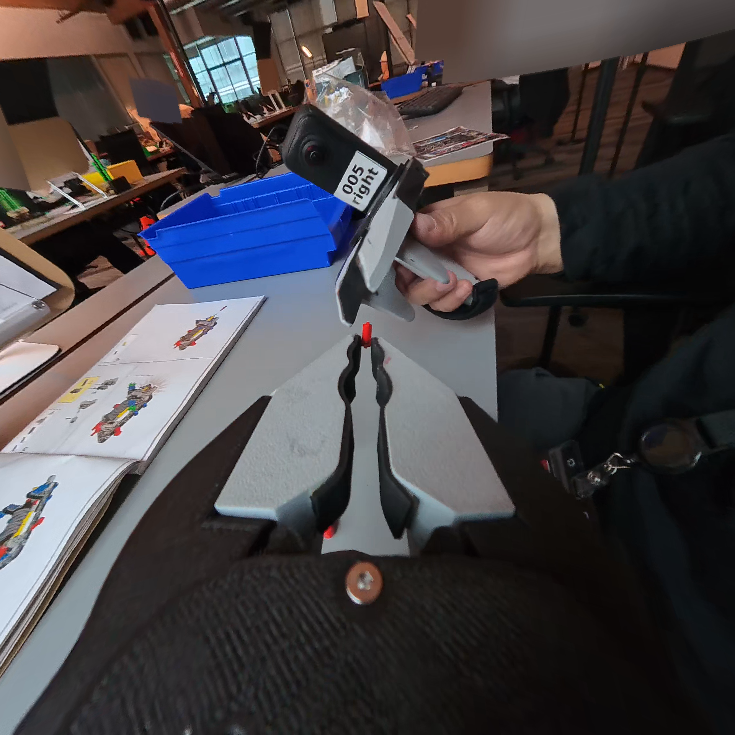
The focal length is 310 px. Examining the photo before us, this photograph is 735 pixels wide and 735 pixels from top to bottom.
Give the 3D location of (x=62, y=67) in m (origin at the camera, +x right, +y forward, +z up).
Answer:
(-4.683, 4.737, 4.607)

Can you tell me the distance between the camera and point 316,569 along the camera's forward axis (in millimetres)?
51

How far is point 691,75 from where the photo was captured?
72.6 centimetres

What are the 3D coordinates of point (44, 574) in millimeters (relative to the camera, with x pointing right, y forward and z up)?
(-206, 197, -132)

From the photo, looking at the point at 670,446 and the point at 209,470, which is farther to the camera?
the point at 670,446

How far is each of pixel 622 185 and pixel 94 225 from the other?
7.374ft

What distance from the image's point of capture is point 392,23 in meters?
2.232

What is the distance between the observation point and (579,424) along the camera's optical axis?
12.07 inches

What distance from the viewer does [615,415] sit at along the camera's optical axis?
9.05 inches

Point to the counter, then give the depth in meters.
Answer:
(286, 318), 0.394 meters

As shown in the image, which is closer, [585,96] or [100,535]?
[100,535]

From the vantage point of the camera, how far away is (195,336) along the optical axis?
40.1 cm

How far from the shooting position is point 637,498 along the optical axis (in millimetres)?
175

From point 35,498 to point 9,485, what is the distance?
38 mm

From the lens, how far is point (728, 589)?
12.9cm

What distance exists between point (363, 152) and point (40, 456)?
1.278 ft

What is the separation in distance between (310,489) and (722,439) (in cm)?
20.1

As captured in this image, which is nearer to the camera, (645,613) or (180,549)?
(180,549)
